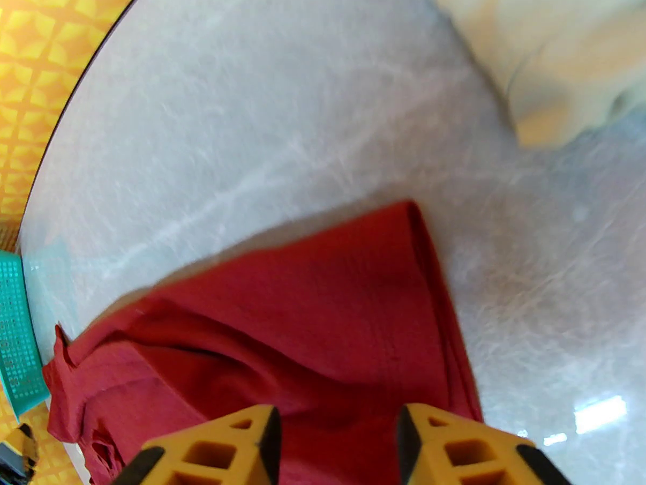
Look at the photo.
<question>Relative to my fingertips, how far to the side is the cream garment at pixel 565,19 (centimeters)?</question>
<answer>Approximately 5.8 centimeters to the right.</answer>
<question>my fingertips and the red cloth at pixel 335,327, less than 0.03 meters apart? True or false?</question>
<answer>false</answer>
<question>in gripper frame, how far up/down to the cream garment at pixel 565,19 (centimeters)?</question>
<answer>You'd move 10.3 centimeters up.</answer>
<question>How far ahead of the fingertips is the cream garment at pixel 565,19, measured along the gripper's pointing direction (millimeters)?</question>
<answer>22 millimeters or so.</answer>
